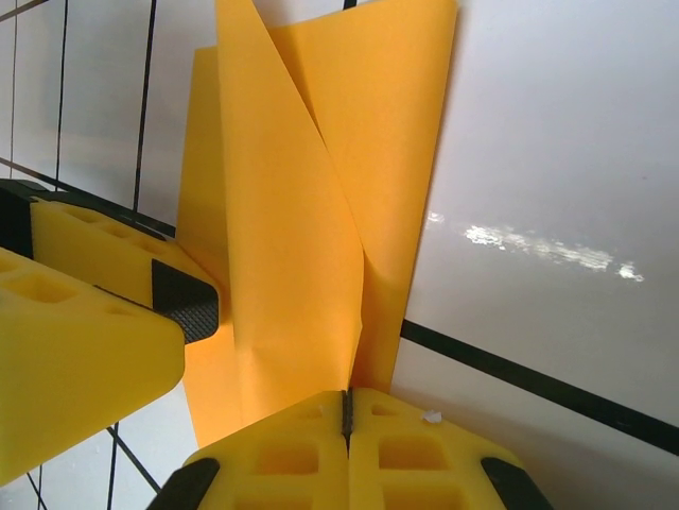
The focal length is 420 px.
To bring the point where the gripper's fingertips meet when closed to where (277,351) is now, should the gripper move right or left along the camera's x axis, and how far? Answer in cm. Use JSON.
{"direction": "left", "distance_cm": 1.7}

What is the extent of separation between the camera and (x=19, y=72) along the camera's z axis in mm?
274

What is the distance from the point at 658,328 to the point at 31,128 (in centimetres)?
32.7

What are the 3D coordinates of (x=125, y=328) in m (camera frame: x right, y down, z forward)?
(-0.043, 0.014, 0.085)

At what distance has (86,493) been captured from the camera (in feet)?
0.696

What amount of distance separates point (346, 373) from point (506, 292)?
0.040m

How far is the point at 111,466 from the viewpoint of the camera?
19.0cm

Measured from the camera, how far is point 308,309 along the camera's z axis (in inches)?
3.91

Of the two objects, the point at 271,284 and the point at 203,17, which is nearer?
the point at 271,284

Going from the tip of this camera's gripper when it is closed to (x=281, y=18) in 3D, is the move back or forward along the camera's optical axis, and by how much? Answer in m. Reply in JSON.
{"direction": "forward", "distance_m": 0.017}

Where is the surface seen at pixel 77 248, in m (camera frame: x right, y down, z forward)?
(-0.077, -0.003, 0.123)

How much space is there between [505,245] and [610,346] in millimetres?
23

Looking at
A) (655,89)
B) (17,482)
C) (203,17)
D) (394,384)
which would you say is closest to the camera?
(655,89)

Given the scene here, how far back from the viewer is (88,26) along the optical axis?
0.196 meters

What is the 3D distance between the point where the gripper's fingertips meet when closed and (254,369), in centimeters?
2.9

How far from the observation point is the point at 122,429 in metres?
0.182

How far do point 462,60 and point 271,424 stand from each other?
76 mm

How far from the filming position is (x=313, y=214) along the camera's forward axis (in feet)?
0.318

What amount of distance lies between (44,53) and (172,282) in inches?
8.30

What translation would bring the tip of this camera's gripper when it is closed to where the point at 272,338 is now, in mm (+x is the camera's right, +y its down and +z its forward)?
(-19, -15, 11)

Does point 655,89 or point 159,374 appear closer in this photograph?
point 655,89

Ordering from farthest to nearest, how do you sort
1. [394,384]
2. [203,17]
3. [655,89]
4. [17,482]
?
[17,482], [203,17], [394,384], [655,89]

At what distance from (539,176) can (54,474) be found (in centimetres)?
30.2

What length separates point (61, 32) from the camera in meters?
0.221

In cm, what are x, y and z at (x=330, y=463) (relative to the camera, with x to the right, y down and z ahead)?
(-0.1, 3.0, 6.2)

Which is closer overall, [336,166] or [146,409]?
[336,166]

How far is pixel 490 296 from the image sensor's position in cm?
7.6
